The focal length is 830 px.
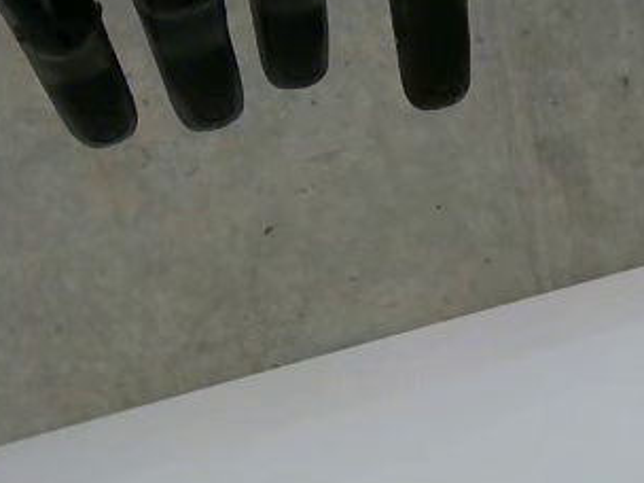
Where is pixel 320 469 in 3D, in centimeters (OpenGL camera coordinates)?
(-0.1, -11.9, -42.9)

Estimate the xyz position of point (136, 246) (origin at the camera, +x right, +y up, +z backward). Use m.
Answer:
(-0.126, -0.006, -0.605)

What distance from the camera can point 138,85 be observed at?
600mm

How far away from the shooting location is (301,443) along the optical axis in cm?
46.9

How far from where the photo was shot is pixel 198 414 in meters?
0.553

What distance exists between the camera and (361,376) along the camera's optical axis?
1.817 ft

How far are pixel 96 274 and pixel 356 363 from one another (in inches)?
7.43

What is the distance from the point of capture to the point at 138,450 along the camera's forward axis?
0.513m

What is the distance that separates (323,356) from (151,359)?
0.121 m

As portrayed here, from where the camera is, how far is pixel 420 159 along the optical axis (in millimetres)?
637

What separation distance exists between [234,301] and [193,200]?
77 mm

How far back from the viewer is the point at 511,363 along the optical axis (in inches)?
20.20

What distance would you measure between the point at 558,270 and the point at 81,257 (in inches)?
14.12

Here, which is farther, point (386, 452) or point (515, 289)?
point (515, 289)

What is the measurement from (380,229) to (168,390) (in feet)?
0.638

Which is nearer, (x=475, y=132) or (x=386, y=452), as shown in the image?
(x=386, y=452)

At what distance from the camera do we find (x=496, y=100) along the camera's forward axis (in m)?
0.646

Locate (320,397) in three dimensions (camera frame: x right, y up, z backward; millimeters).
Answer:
(0, -101, -535)

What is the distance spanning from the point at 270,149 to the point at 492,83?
17.8 centimetres

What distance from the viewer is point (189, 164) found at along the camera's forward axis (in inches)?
23.97
